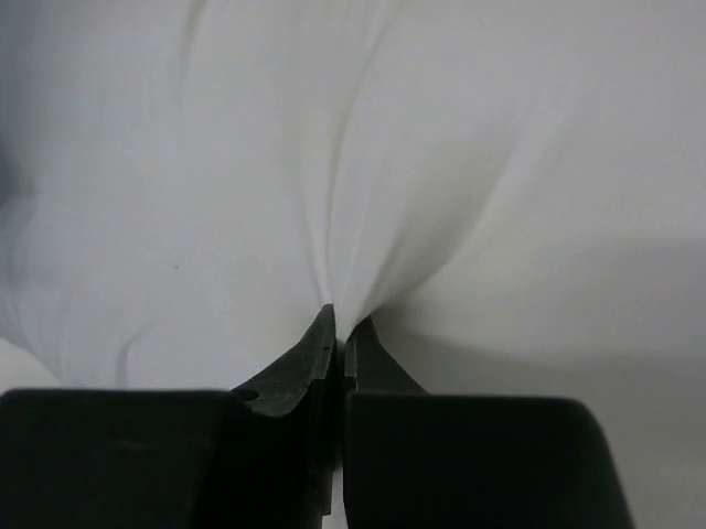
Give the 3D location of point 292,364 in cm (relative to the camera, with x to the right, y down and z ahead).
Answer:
(-1.5, 2.2, 9.3)

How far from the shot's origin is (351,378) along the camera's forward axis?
0.281 ft

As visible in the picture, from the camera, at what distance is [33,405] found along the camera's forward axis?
3.3cm

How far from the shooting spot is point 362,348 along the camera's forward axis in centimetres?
10.2

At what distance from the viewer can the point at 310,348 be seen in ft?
0.34

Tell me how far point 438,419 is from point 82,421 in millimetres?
27

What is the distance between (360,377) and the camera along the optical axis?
0.09 metres

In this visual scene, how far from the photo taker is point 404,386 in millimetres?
81

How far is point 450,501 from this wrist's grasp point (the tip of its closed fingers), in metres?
0.12

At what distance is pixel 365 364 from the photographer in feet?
0.30

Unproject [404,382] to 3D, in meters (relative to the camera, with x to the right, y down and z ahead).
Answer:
(0.008, 0.023, 0.084)

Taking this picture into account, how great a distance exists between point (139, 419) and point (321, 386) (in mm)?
52

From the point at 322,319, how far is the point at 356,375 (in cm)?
4.4

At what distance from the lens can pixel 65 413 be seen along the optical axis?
3.3 cm

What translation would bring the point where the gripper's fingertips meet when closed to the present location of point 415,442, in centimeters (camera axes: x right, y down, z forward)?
(1.0, -0.6, -11.8)

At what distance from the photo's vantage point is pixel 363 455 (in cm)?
3.2

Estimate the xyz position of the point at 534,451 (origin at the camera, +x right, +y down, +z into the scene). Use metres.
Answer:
(0.012, 0.014, 0.031)

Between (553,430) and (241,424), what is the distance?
0.03m
